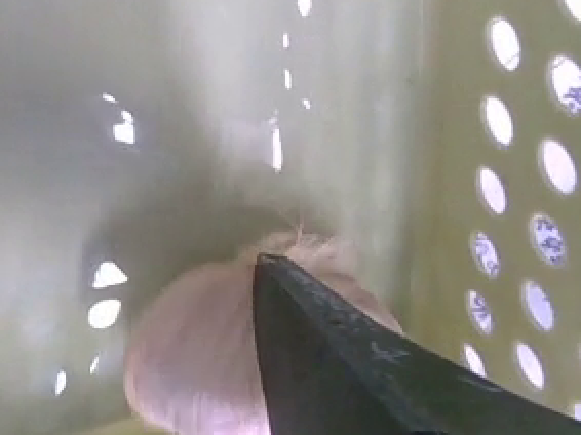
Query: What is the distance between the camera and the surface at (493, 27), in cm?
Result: approximately 15.1 centimeters
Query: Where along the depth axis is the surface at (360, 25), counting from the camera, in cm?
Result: approximately 16.4 centimeters
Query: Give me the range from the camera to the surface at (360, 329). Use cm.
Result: approximately 11.0 centimeters
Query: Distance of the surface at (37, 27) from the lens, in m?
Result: approximately 0.142 meters
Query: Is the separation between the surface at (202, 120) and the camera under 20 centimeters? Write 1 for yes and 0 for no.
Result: 1
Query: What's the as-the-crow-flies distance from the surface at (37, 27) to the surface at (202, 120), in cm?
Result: approximately 3.6 centimeters
